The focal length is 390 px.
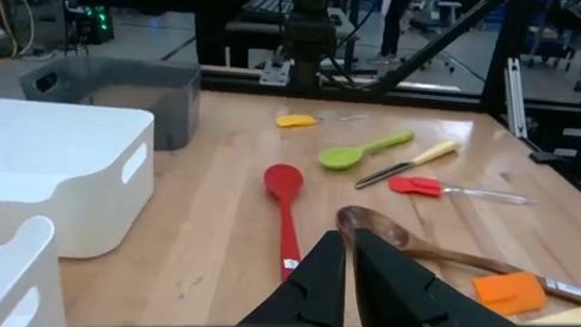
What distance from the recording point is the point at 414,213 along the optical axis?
0.41 meters

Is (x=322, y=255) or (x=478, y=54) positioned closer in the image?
(x=322, y=255)

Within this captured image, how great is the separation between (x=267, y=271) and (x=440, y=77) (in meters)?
3.62

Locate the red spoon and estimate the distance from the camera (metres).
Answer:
(283, 195), 0.402 metres

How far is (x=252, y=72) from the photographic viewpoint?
779 millimetres

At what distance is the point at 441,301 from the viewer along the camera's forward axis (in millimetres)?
63

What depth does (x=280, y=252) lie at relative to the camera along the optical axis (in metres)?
0.33

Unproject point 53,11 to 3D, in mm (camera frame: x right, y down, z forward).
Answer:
(-2388, -1529, 4033)

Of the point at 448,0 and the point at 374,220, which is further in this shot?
the point at 448,0

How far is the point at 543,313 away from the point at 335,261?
0.30 metres

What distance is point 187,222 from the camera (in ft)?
1.22

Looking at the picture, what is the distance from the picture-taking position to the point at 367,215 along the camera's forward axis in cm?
36.4

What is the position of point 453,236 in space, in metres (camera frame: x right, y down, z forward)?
(0.161, 0.072, 0.372)

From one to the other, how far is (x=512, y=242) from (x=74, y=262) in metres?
0.40

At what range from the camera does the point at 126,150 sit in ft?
1.05

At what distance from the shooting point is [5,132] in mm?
401

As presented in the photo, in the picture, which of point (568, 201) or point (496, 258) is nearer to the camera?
point (496, 258)

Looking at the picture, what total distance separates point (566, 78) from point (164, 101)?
15.004ft
